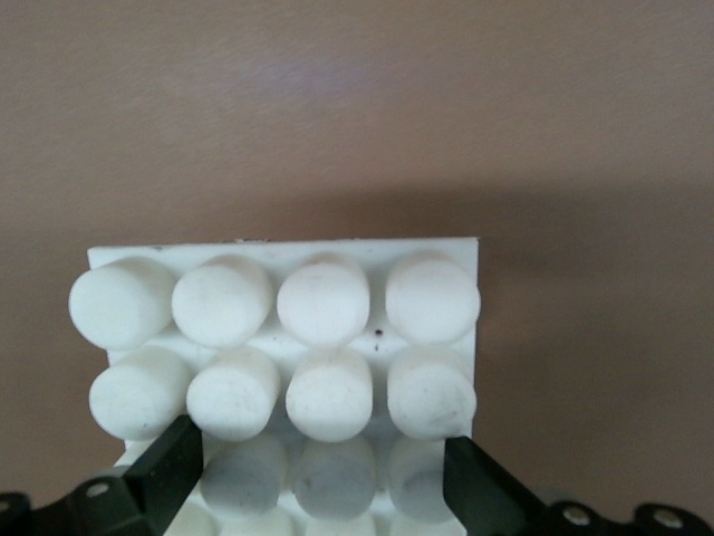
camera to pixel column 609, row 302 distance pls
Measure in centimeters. Roughly 15.6 cm.
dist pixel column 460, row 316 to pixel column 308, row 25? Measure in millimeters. Roughly 102 mm.
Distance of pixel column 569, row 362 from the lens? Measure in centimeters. Somewhere near 16.3 cm.
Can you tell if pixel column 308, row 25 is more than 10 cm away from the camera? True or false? true
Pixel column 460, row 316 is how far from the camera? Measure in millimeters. The depth is 117 mm.
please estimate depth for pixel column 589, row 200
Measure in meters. About 0.147 m.
